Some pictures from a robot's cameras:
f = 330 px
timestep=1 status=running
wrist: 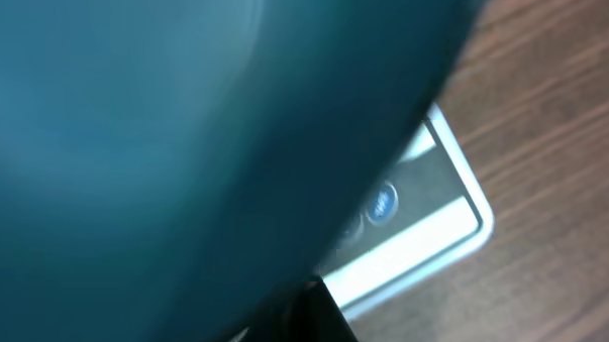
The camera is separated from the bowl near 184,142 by 5.2 inches.
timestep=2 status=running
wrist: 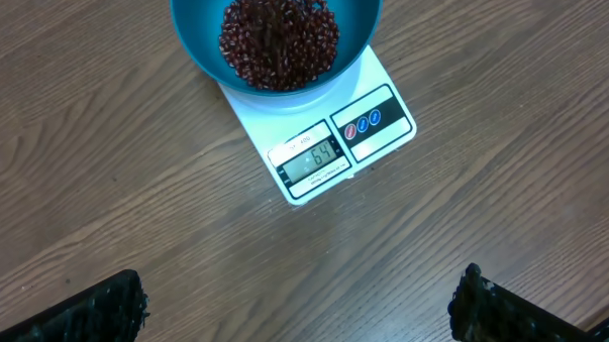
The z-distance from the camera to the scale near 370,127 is 13.1 inches.
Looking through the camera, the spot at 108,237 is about 13.5 inches away.
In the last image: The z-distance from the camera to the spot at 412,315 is 13.2 inches.
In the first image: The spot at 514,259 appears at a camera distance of 5.6 inches.
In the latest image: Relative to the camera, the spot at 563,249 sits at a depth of 13.3 inches.
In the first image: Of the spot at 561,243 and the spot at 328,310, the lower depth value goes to the spot at 328,310.
